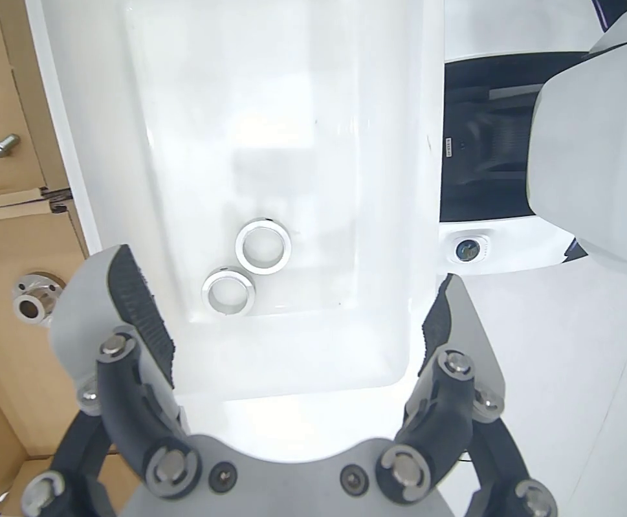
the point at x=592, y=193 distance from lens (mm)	260
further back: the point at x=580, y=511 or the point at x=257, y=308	point at x=580, y=511
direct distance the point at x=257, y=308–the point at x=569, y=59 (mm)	706
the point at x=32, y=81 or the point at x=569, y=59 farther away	point at x=569, y=59
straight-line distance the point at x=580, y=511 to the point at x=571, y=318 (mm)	1485
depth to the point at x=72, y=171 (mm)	154
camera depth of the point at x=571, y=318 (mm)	1259
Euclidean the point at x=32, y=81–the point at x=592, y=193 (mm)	423
